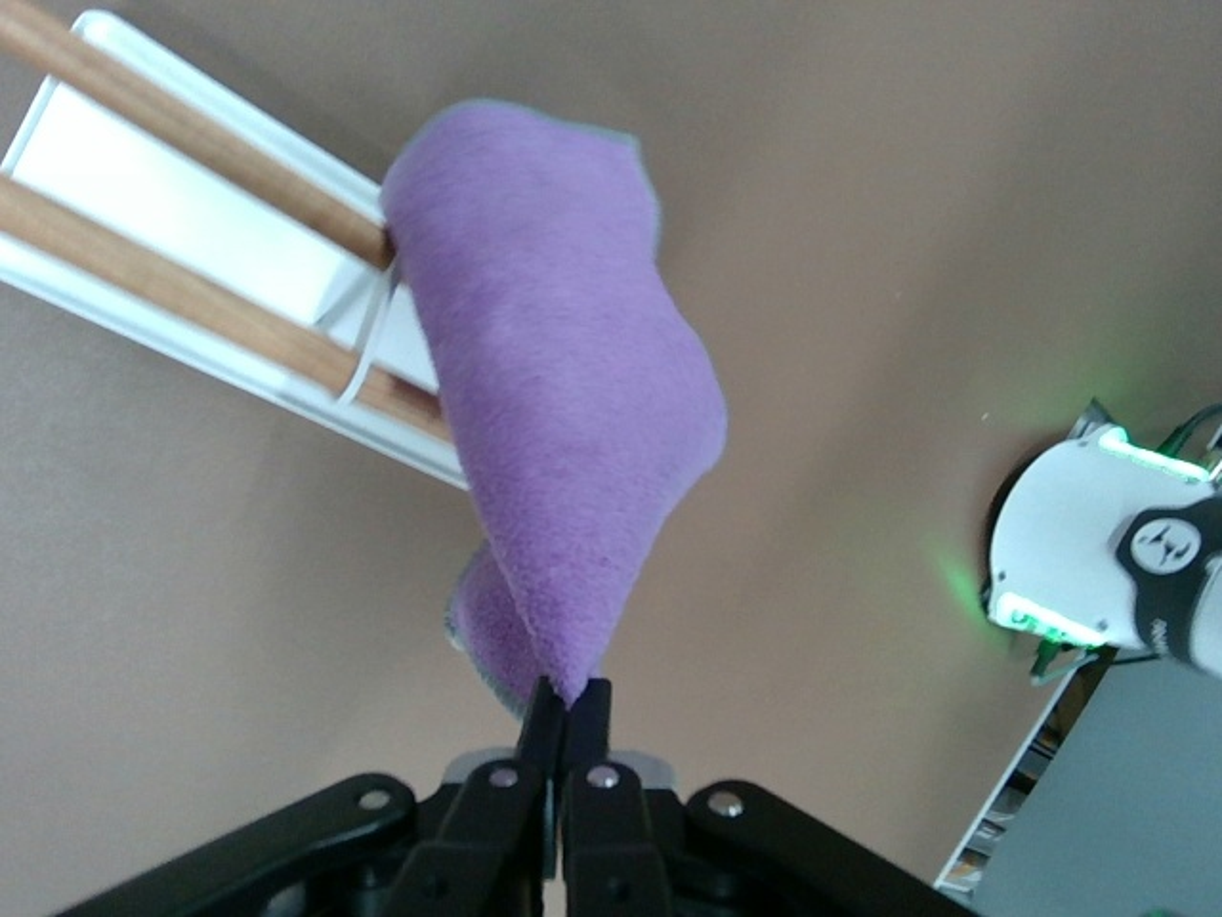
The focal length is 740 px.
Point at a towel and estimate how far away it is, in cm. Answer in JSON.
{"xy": [583, 402], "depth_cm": 17.1}
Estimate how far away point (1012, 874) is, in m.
0.70
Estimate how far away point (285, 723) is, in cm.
38.0
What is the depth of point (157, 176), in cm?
28.7
